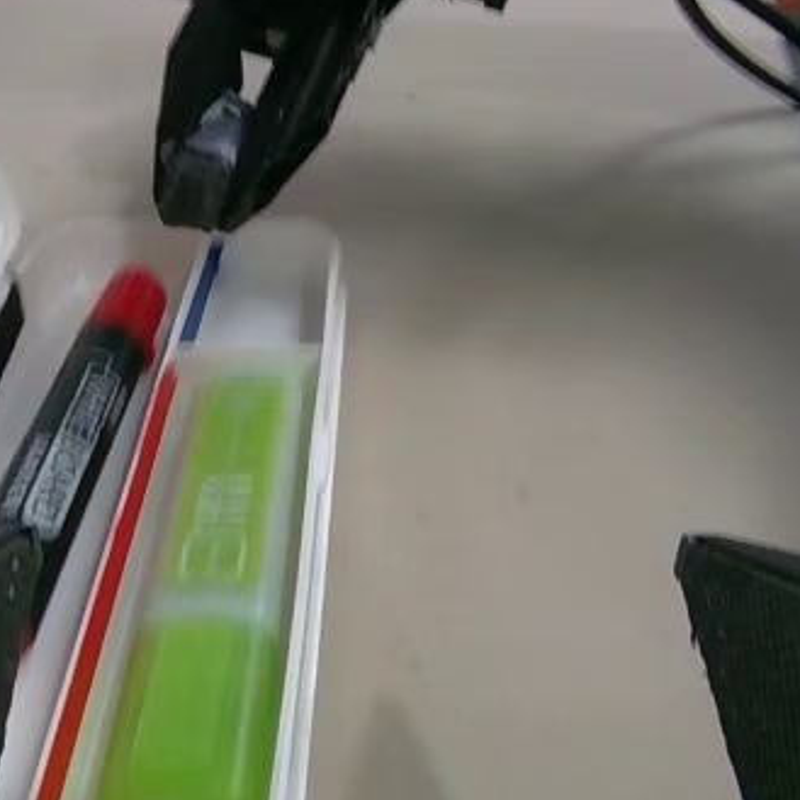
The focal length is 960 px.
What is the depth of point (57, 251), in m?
0.296
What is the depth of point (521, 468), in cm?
22.5
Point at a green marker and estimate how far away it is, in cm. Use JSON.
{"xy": [193, 735], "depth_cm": 16.7}
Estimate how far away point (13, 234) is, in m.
0.280
